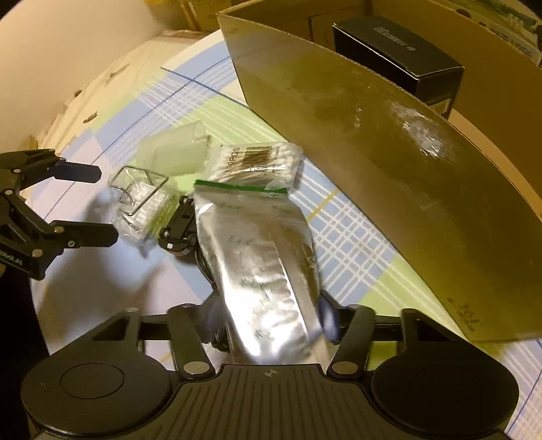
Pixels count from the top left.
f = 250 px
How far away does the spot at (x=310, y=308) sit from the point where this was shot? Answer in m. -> 0.121
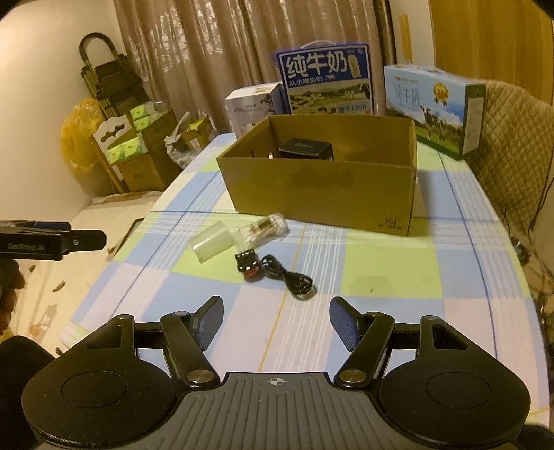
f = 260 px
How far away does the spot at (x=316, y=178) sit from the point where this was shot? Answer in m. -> 0.382
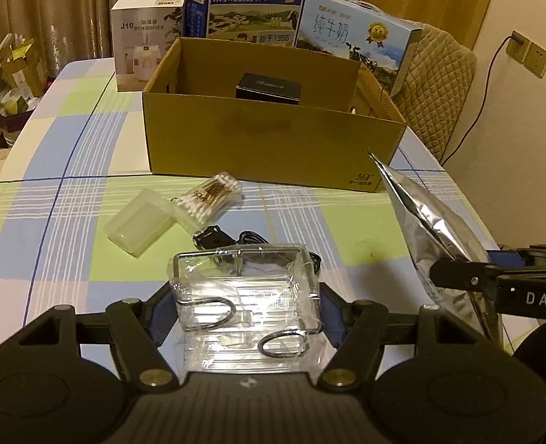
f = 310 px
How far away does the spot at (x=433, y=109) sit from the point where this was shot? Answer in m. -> 0.915
